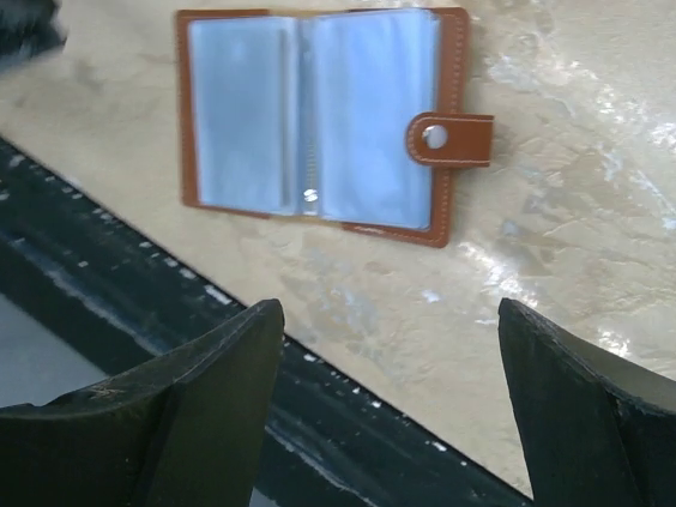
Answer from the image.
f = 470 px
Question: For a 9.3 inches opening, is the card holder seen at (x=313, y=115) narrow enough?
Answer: yep

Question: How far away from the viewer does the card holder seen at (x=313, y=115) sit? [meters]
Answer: The card holder seen at (x=313, y=115) has a depth from the camera of 0.226 meters.

